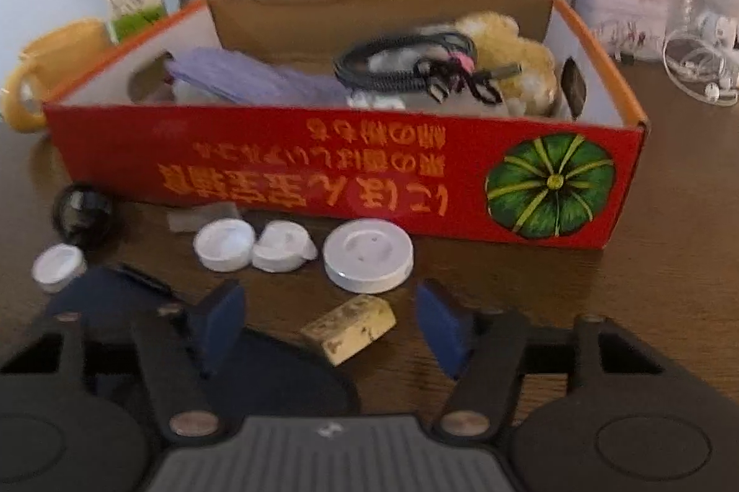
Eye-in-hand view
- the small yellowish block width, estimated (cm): 1.9
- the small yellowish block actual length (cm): 3.4
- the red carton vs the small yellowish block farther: red carton
